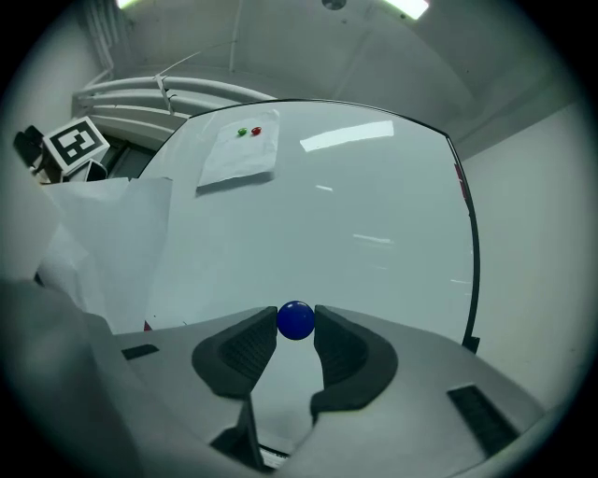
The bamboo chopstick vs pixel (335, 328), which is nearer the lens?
Not visible
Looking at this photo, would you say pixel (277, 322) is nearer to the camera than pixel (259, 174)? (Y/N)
Y
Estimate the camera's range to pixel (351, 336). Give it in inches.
About 2.4 inches
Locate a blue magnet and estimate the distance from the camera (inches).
(295, 319), 3.9 inches
